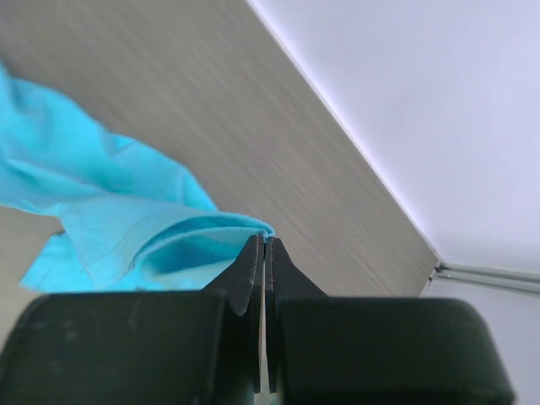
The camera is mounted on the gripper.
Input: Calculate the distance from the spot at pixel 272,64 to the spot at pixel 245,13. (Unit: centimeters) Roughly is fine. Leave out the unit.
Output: 8
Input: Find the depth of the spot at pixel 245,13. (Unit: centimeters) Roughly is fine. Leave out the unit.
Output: 50
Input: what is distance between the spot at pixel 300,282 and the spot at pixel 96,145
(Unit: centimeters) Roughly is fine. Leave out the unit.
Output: 37
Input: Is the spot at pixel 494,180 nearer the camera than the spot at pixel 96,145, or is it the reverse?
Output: spot at pixel 96,145
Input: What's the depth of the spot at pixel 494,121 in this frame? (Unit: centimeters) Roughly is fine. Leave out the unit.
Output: 42
